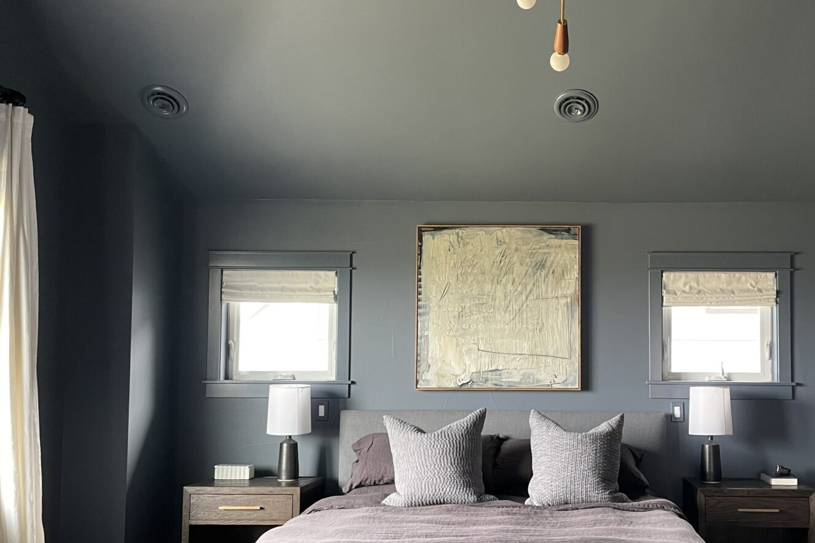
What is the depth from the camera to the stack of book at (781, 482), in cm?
432.0
